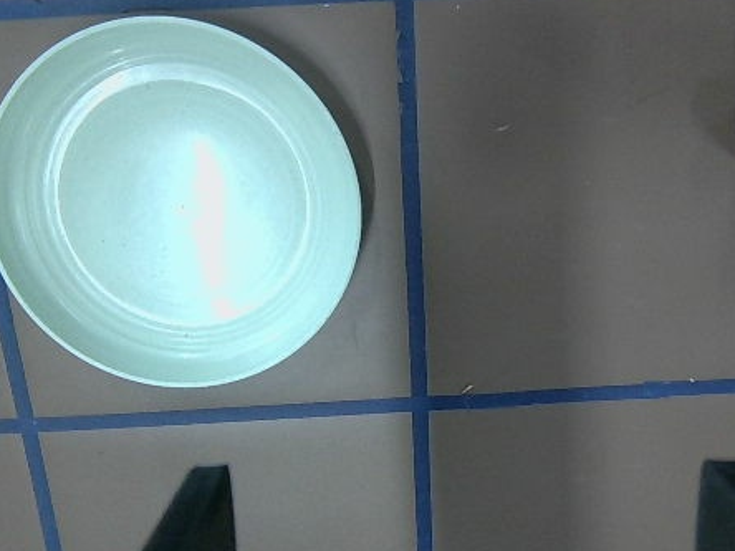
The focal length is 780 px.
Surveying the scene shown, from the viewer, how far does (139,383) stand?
0.468 m

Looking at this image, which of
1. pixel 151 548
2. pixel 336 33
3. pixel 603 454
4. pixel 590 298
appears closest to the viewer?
pixel 151 548

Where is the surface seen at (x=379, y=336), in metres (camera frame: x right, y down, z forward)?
(0.007, 0.036, 0.456)

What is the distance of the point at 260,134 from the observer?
0.418 metres

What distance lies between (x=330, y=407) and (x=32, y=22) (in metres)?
0.266

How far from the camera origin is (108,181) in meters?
0.427

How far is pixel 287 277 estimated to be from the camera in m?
0.437

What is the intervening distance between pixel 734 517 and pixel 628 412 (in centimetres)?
36.0

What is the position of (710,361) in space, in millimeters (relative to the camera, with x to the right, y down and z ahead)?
(208, 52, 457)

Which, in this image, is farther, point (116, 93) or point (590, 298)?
point (590, 298)

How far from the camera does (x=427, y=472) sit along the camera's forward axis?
482 mm

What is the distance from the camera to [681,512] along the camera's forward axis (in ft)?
1.597

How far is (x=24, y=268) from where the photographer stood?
42.7 centimetres

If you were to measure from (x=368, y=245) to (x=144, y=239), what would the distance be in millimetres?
123

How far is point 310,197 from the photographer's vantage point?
1.392ft

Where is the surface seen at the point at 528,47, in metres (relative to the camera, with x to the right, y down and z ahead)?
(0.085, -0.121, 0.408)

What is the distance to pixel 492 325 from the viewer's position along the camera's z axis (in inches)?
17.84

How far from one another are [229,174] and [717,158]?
269 millimetres

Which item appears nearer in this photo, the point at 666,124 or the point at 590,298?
the point at 666,124

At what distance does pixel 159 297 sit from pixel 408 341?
0.144 m

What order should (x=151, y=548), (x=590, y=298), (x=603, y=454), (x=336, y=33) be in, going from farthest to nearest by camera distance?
(x=603, y=454) → (x=590, y=298) → (x=336, y=33) → (x=151, y=548)

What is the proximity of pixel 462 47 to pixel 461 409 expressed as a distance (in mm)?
211
